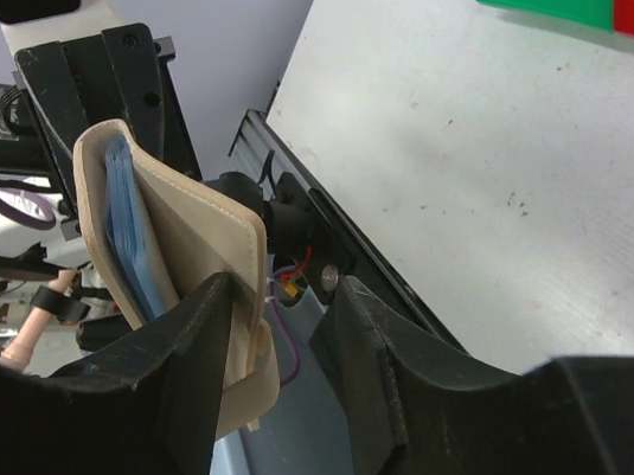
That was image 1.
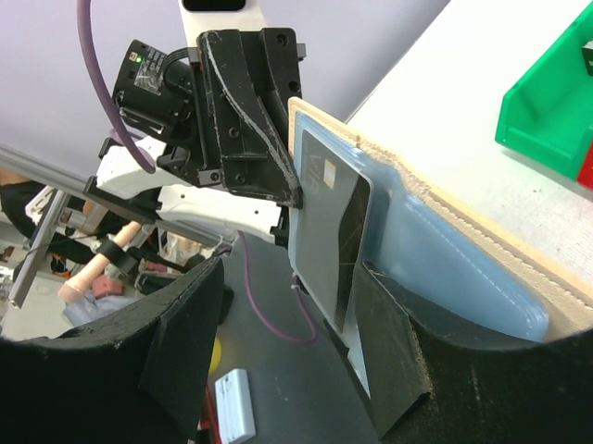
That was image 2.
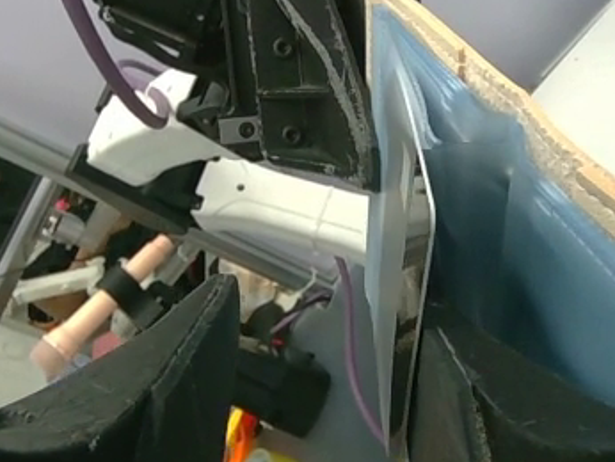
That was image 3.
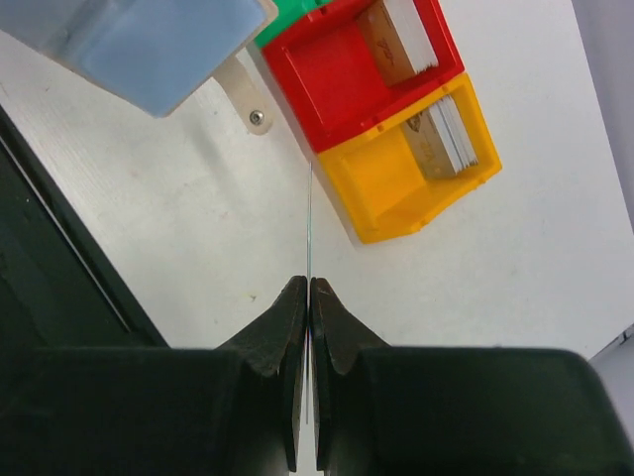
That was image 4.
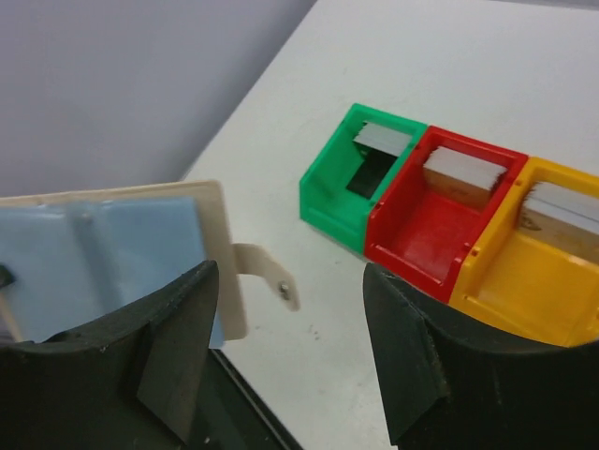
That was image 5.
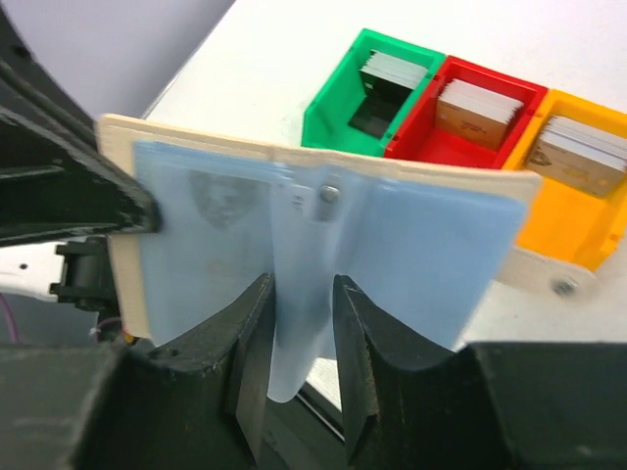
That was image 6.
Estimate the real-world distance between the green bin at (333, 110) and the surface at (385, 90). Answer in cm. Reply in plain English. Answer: Close to 7.4 centimeters.
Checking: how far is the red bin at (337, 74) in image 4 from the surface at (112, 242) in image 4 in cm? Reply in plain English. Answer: That's roughly 30.8 centimeters.
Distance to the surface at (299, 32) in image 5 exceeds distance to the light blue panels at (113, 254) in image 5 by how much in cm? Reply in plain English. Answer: That's about 56.9 centimeters.
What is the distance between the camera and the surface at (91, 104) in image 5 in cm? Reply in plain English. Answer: That's 62.8 centimeters.
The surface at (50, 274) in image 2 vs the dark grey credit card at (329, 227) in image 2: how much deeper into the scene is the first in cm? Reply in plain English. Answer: Depth difference is 249.8 centimeters.
